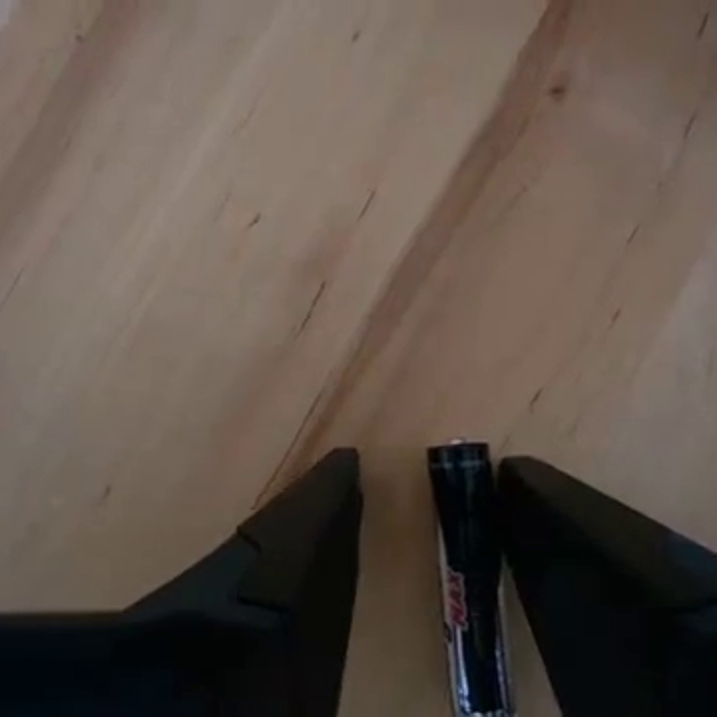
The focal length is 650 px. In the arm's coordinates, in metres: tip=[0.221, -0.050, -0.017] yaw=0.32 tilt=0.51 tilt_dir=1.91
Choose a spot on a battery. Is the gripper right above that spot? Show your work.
Battery: pixel (459, 467)
Where the gripper would land: (428, 477)
Error right in the image ≈ 0.004 m
Error up in the image ≈ 0.002 m
Image right, in the arm's axes = (cos(yaw), sin(yaw)) = (cos(0.32), sin(0.32)) = (0.949, 0.315)
Image up, in the arm's axes = (-sin(yaw), cos(yaw)) = (-0.315, 0.949)
Move = error right × image right + error up × image up = 0.004 × (0.949, 0.315) + 0.002 × (-0.315, 0.949) = (0.003, 0.003) m
Goal = tip + move = (0.221, -0.050) + (0.003, 0.003) = (0.224, -0.047) m
Distance to move = √(0.003² + 0.003²) = 0.004 m
Lined up (within 0.02 m)? 0.004 < 0.02, so yes
